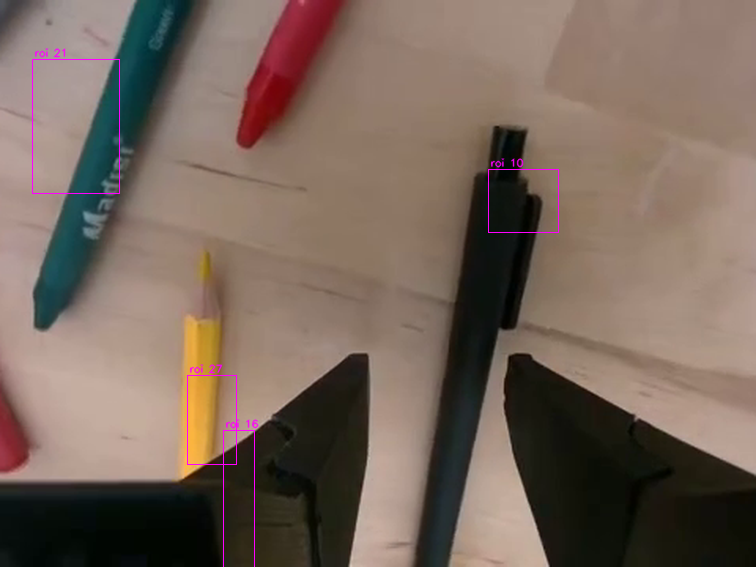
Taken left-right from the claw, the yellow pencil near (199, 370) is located 2 inches to the left.
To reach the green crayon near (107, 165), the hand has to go left.
